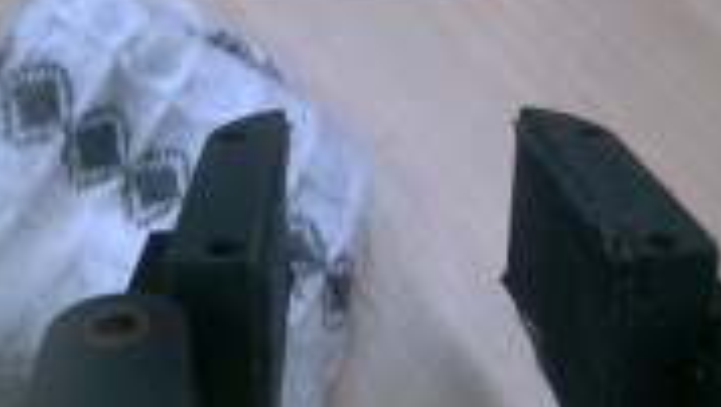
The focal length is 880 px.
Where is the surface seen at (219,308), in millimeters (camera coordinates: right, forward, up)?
(-12, 72, -8)

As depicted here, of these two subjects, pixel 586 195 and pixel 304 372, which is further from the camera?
pixel 304 372

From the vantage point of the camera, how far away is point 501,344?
0.450 feet

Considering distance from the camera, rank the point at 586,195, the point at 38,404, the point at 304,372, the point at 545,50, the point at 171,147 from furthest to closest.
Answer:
the point at 545,50 > the point at 304,372 > the point at 171,147 > the point at 586,195 > the point at 38,404

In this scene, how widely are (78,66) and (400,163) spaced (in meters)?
0.057

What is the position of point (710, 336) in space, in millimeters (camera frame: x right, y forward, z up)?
(29, 75, -11)

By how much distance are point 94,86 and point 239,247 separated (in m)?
0.052

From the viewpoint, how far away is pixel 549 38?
16.4cm

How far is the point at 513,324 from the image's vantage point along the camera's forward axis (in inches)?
5.46

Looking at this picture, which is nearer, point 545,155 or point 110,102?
point 545,155

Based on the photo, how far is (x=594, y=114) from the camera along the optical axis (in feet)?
0.512

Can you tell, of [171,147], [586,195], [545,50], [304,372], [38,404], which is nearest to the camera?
[38,404]

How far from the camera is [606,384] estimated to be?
0.080m

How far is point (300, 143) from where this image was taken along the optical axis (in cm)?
12.0

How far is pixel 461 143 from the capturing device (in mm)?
153

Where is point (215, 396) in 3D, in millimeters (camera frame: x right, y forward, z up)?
(-12, 75, -16)

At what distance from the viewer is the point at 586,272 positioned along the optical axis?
0.269ft

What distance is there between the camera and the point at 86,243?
9.8cm

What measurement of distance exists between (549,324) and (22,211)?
0.061 meters

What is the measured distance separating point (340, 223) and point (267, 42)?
0.158 feet

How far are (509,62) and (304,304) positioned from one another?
6.7 centimetres

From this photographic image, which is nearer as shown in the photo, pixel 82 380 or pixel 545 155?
pixel 82 380

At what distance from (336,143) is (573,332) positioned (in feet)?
0.185
